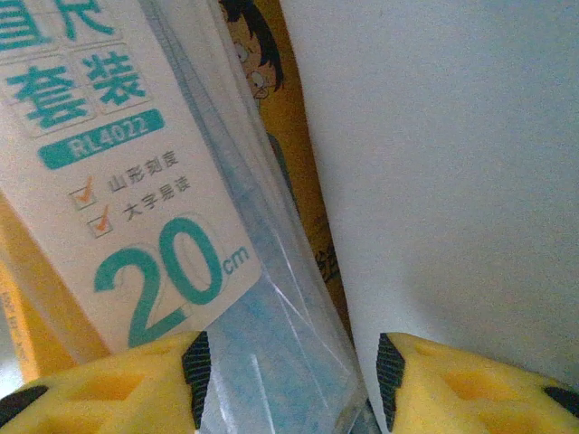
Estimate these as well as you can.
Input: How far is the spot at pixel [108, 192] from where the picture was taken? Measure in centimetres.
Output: 8.4 cm.
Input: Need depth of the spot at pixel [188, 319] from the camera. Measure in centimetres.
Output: Looks like 9.5 cm.
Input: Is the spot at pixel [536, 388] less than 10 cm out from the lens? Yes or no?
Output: Yes.
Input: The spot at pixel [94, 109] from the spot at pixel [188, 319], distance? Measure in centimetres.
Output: Roughly 5.7 cm.
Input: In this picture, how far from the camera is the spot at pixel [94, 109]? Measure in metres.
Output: It's 0.082 m away.
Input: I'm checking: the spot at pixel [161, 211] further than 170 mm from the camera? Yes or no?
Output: No.
